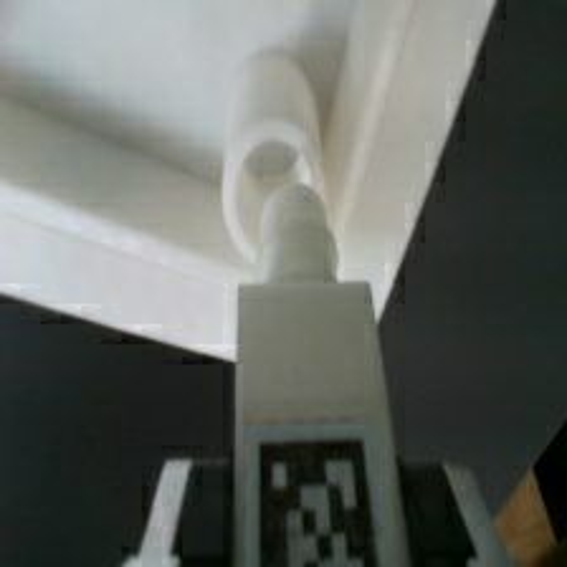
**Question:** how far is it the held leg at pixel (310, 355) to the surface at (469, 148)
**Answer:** About 10.9 centimeters.

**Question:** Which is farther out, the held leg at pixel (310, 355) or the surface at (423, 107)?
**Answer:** The farther one is the surface at (423, 107).

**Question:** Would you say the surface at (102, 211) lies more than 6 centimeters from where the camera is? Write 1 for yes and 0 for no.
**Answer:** 1

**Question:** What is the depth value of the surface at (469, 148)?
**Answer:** Around 15.5 centimeters.

